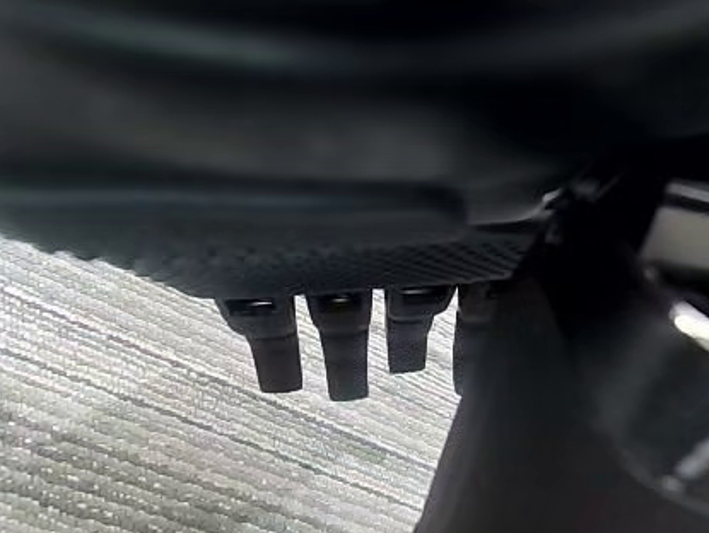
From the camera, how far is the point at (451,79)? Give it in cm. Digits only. 5.1
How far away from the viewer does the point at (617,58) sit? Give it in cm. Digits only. 5.0
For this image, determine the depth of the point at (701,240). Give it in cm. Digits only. 5.6
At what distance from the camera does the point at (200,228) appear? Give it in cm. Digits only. 6.6
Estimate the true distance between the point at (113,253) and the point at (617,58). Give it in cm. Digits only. 6.3
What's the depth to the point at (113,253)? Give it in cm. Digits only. 7.1
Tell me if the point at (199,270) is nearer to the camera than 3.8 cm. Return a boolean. false
